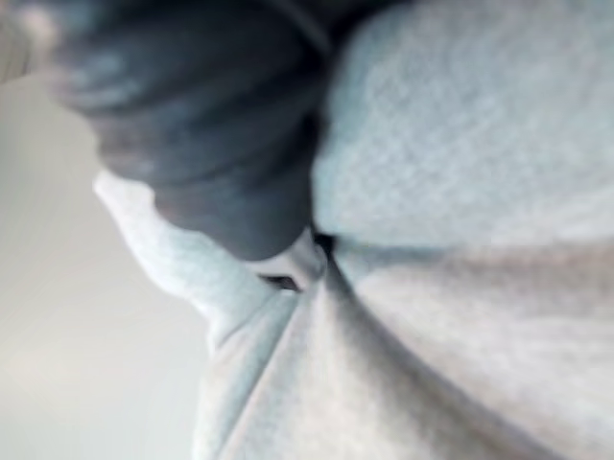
Work out which of the surface at (409,394) and the surface at (484,113) is closer to the camera. -> Should be the surface at (484,113).
The cushion at pixel (460,144): more than 100 millimeters from the lens or not? Answer yes or no. -> no
For this image, determine the depth of the surface at (248,242). -> Maybe 82 millimeters.
